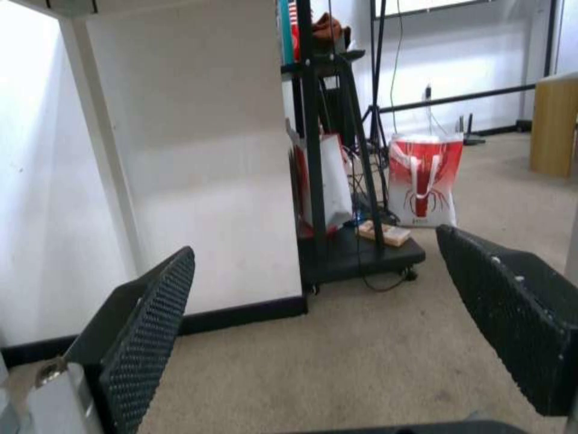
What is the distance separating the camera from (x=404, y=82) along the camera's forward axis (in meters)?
2.867

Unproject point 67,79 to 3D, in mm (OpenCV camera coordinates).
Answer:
(-570, -277, 731)

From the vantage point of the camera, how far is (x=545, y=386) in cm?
7.2

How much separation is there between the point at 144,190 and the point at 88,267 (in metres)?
0.253

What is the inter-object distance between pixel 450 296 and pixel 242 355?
64.3 cm

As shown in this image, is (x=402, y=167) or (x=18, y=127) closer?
(x=18, y=127)

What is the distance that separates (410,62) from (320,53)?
2.329 m

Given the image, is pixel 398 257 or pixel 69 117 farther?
pixel 398 257

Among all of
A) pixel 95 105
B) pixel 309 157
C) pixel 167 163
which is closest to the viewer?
pixel 95 105

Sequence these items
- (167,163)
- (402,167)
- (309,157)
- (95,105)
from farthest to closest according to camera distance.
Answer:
(402,167) → (309,157) → (167,163) → (95,105)

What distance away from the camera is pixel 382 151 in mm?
1780

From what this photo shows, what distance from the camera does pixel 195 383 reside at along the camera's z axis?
2.496ft

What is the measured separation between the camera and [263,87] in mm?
775

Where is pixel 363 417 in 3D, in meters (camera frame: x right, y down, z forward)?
(0.151, 0.302, 0.615)

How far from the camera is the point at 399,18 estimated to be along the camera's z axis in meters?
2.669

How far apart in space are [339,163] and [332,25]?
13.88 inches

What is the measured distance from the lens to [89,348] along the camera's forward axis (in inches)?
2.75

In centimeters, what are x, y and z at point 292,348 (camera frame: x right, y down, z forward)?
(0.4, 25.7, 81.6)

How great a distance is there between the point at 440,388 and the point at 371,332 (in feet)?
0.691

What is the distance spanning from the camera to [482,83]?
9.575 feet

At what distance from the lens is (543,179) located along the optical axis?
5.605 feet

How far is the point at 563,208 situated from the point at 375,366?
1253 millimetres
